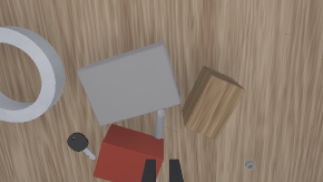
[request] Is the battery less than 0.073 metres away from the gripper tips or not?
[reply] nope
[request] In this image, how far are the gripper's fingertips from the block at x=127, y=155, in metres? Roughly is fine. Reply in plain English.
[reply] The separation between the fingertips and the block at x=127, y=155 measures 0.08 metres.
